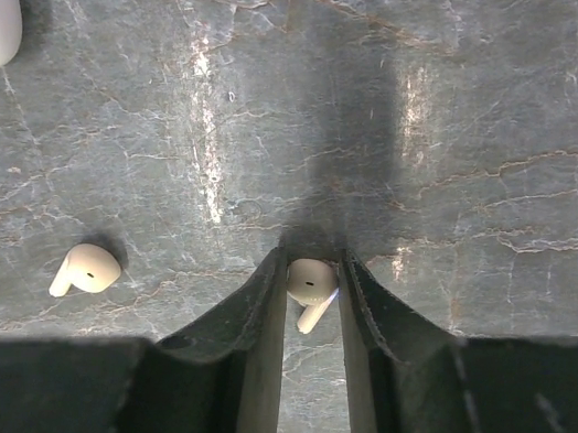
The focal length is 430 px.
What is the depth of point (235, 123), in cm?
13.6
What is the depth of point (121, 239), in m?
0.15
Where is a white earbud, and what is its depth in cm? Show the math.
Location: (89, 269)
Opposite edges: (65, 259), (99, 292)
Apparent size = sqrt((99 - 65)^2 + (292 - 259)^2) = 47 px
Actual size ≈ 1.6 cm
Depth = focal length * actual size / apparent size = 430 * 1.6 / 47 = 14.6 cm
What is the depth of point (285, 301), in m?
0.15
